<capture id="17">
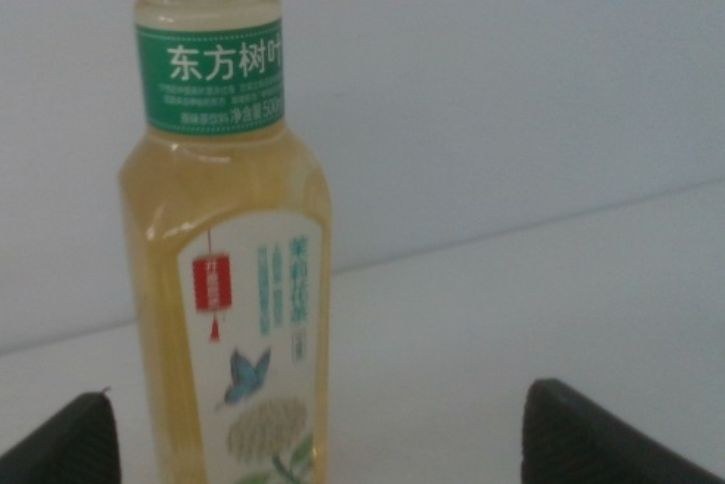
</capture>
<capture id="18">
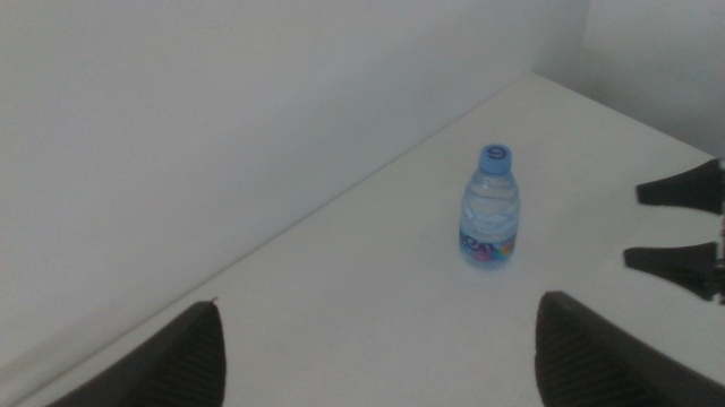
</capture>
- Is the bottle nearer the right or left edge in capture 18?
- Right
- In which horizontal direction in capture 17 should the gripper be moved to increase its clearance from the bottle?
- Right
